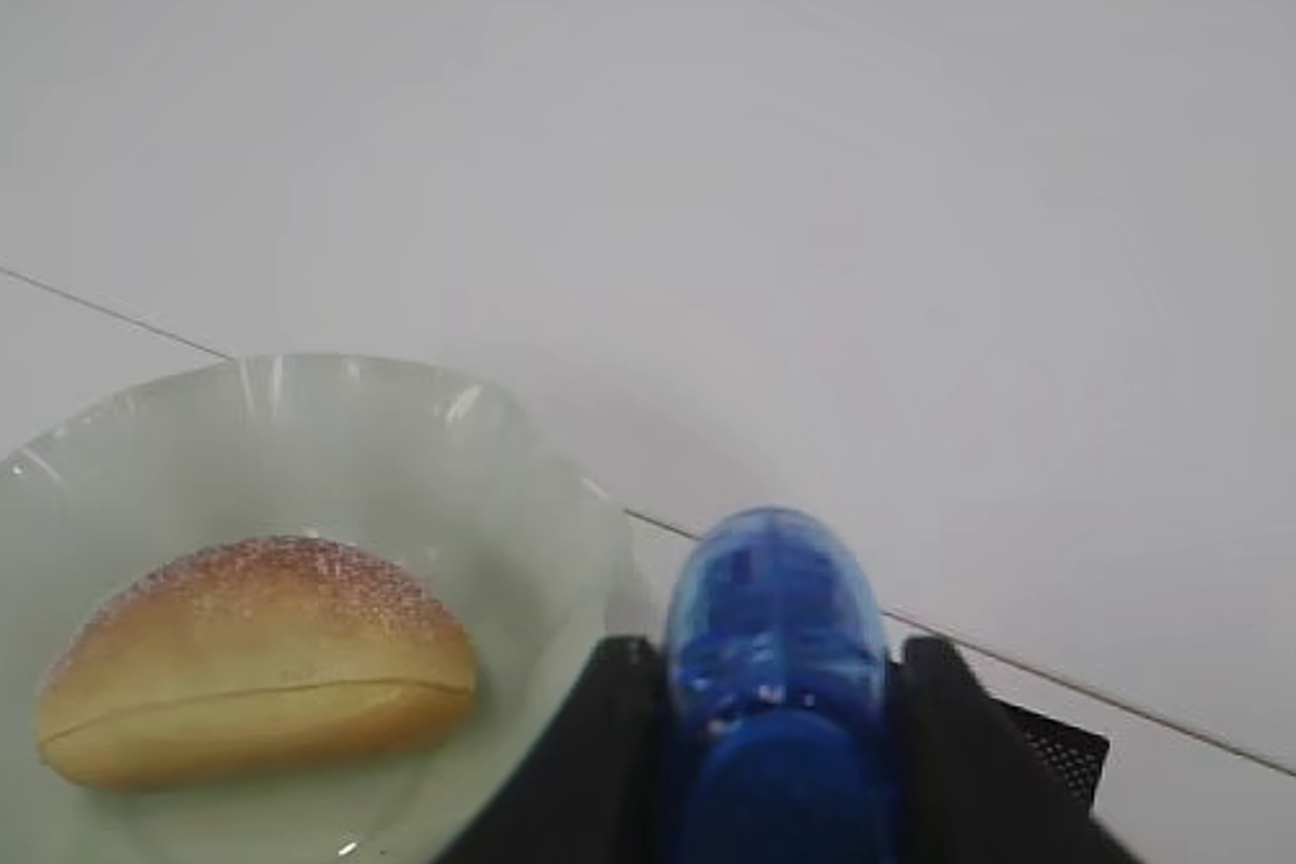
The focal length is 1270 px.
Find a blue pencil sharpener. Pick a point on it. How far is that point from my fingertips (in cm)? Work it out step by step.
Where the fingertips would meet: pixel (766, 677), depth ≈ 12.1 cm
Blue pencil sharpener: pixel (777, 743), depth ≈ 9.4 cm
Ahead = object depth - fingertip depth = 9.4 - 12.1 = -2.7 cm
Right of the fingertips ≈ 0.1 cm
Down from the fingertips ≈ -0.1 cm
Total distance = sqrt(ahead^2 + right^2 + down^2) = sqrt((-2.7)^2 + 0.1^2 + (-0.1)^2) = 2.7 cm
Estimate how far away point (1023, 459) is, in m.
0.453
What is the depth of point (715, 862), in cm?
9.8
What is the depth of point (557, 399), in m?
0.477
